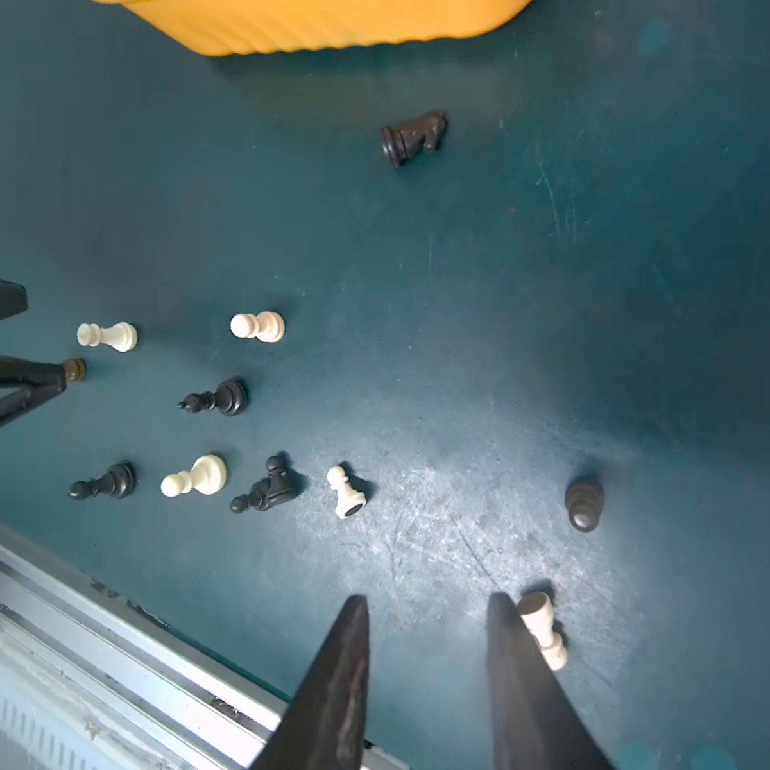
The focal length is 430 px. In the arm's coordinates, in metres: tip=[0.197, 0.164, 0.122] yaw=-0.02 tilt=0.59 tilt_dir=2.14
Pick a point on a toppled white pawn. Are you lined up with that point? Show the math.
Toppled white pawn: pixel (536, 611)
Where the gripper would land: (501, 498)
Error right in the picture ≈ 0.018 m
Error up in the picture ≈ -0.042 m
Picture right, in the arm's axes = (cos(yaw), sin(yaw)) = (cos(-0.02), sin(-0.02)) = (1.000, -0.020)
Picture up, in the arm's axes = (-sin(yaw), cos(yaw)) = (0.020, 1.000)
Move = error right · picture right + error up · picture up = 0.018 · (1.000, -0.020) + (-0.042) · (0.020, 1.000) = (0.017, -0.042) m
Target = tip + move = (0.197, 0.164) + (0.017, -0.042) = (0.214, 0.122) m
Length of the move = √(0.017² + (-0.042)²) = 0.045 m
Lined up (within 0.02 m)? 0.045 ≥ 0.02, so no
